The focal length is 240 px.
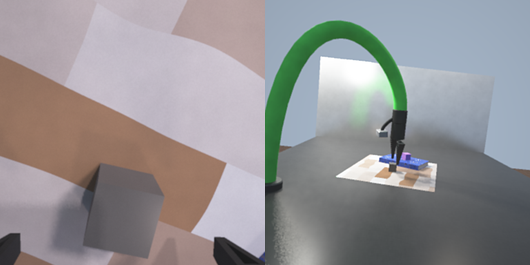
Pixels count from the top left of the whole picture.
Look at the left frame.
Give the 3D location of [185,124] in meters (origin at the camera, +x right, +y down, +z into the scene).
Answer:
(0.030, -0.005, 0.140)

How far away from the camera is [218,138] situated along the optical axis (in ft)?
0.470

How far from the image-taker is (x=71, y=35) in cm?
12.7

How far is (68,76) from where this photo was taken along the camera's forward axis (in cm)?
13.0

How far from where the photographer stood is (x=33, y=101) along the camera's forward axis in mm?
131

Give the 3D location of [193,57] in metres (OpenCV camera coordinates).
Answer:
(0.034, -0.042, 0.135)

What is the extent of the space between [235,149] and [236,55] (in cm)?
5.4

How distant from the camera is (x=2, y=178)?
5.33 inches

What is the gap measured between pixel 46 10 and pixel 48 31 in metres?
0.011

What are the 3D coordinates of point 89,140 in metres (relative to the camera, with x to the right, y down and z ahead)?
(-0.024, 0.004, 0.137)

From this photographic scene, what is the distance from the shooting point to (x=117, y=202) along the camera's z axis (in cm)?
11.1

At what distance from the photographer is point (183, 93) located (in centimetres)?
13.8

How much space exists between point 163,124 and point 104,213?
59 mm

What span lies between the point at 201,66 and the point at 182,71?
1.1 centimetres

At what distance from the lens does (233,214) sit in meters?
0.151

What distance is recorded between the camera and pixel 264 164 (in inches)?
5.84
